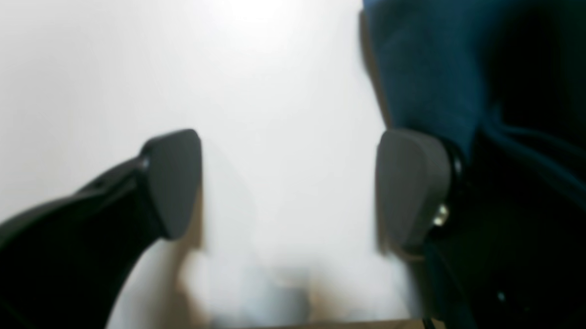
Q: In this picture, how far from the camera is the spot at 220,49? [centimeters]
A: 11.8
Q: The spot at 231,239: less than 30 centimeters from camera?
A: Yes.
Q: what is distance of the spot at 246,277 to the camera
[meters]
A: 0.131
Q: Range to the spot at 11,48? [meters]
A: 0.114
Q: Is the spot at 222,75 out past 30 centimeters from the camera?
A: No.
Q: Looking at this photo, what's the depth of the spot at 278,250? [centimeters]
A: 12.9
